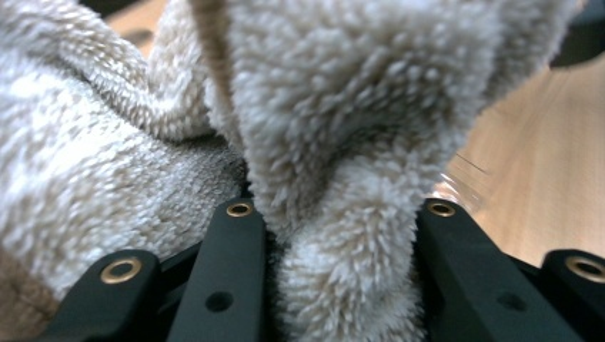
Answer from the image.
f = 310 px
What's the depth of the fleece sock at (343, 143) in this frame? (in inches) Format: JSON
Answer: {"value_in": 2.5}
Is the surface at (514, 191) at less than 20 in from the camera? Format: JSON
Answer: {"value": true}
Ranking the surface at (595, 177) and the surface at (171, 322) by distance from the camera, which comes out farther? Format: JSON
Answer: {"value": "surface at (595, 177)"}
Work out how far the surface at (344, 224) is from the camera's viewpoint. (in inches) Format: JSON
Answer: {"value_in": 2.4}
